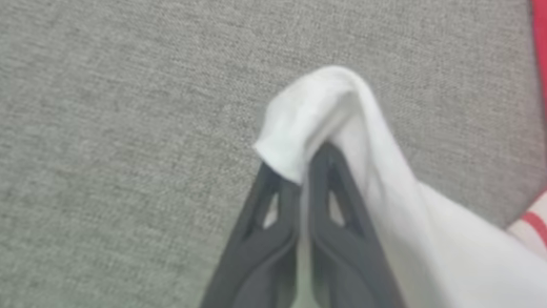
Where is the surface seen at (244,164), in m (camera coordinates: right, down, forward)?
(-0.008, 0.003, 0.136)

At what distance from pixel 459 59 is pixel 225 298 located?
12.9 cm

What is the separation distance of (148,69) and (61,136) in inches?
1.18

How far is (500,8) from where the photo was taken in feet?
0.611

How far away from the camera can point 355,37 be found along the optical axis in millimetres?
166

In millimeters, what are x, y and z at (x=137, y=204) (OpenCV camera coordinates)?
(-33, 12, 127)

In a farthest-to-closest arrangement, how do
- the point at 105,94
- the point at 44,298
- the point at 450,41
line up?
1. the point at 450,41
2. the point at 105,94
3. the point at 44,298

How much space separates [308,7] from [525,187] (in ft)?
0.295

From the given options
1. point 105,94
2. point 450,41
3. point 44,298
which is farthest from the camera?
point 450,41

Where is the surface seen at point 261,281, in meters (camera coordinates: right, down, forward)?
(-0.002, 0.018, 0.073)

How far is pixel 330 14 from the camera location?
0.171 m

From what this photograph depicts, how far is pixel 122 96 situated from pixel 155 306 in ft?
0.189

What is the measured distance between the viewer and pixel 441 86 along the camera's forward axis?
15.9 centimetres

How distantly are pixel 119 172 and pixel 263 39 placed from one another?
0.200 ft

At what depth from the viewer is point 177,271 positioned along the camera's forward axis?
4.73 inches

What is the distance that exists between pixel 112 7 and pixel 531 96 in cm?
13.7

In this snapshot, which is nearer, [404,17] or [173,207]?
[173,207]

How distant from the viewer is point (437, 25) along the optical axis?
0.576 ft

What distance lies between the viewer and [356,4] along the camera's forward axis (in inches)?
6.91

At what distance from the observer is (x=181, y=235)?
0.408ft

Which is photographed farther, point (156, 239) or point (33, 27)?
point (33, 27)

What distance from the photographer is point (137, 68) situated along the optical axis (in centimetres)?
14.8

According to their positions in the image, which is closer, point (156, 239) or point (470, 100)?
point (156, 239)
